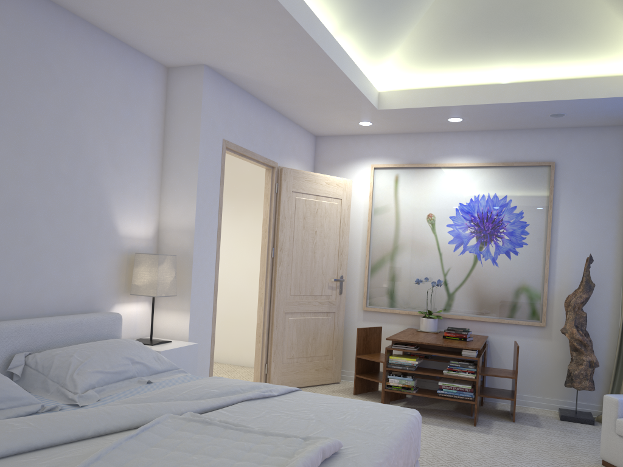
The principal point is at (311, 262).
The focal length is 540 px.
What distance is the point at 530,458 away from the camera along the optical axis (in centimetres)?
348

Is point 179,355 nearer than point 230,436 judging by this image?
No

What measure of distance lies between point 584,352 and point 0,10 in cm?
460

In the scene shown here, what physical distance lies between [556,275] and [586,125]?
132 centimetres

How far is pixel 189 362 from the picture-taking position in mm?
3522

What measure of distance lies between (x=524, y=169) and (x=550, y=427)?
2.23 meters

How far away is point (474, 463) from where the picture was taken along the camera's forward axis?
10.9ft

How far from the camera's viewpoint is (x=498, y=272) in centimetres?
494

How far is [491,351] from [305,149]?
8.67 ft

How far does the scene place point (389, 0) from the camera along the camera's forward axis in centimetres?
361

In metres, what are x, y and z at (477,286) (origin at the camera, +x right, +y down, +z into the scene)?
(1.54, 0.22, 5.00)

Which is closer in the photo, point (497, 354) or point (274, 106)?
point (274, 106)

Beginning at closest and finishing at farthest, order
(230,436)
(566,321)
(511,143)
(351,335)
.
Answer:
1. (230,436)
2. (566,321)
3. (511,143)
4. (351,335)

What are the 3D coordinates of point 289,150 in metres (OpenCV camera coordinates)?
(-0.20, -1.05, 5.06)

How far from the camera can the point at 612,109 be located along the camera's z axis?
4.16 metres

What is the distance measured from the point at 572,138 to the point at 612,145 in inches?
12.7

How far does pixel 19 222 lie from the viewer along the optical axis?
9.08ft

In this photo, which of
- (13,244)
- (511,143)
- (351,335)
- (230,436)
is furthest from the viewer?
(351,335)

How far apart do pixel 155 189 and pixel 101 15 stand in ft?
3.76

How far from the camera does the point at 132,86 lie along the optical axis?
11.4ft

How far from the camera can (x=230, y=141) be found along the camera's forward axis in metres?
4.06

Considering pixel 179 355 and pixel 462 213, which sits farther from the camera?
pixel 462 213

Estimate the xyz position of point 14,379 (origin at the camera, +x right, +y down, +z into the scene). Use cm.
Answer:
(-140, 55, 254)
